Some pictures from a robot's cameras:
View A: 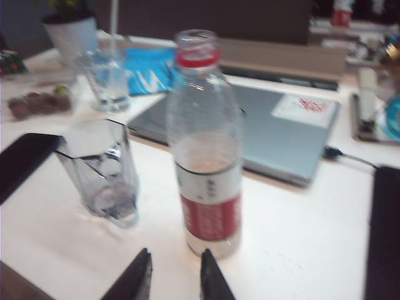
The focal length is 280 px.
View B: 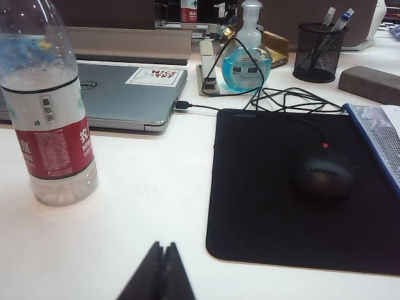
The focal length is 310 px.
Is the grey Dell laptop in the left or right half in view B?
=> Left.
